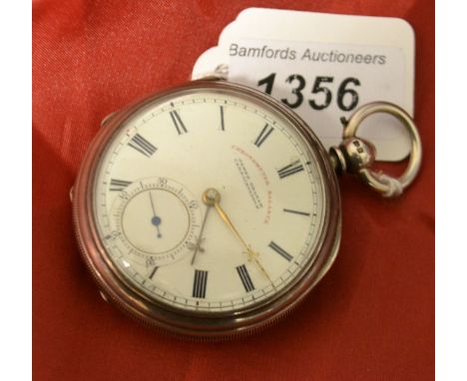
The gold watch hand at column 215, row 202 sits 18.3 centimetres from the camera.
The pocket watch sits 18.4 centimetres from the camera.
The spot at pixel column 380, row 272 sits 20.0 centimetres from the camera.
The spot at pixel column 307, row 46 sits 20.8 centimetres from the camera.
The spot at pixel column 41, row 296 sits 18.4 centimetres from the camera.
